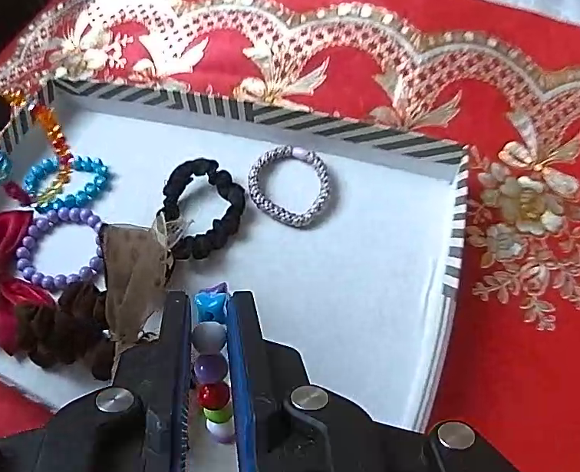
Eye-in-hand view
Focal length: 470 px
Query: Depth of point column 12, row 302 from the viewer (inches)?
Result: It's roughly 10.3 in from the lens.
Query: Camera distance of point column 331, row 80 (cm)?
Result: It's roughly 35.8 cm from the lens.
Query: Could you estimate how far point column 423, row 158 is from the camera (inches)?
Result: 11.9 in, roughly.
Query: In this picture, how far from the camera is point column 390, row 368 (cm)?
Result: Close to 25.2 cm.
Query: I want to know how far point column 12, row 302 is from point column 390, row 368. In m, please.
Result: Looks like 0.232 m.
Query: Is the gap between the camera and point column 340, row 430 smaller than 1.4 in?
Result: No
